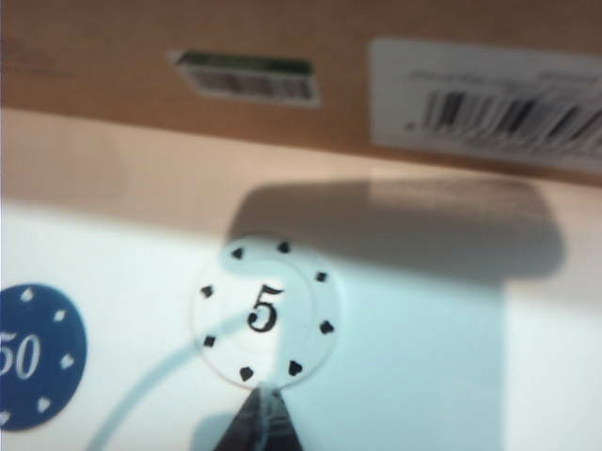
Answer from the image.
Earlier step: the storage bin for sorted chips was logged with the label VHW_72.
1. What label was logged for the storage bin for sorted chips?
The storage bin for sorted chips was logged with the label VHW_72.
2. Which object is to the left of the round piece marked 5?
A dark blue round chip
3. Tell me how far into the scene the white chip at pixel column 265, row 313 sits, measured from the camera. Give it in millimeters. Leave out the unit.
110
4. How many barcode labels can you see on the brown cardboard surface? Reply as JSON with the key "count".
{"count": 2}
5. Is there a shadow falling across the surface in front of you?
Yes, there is.
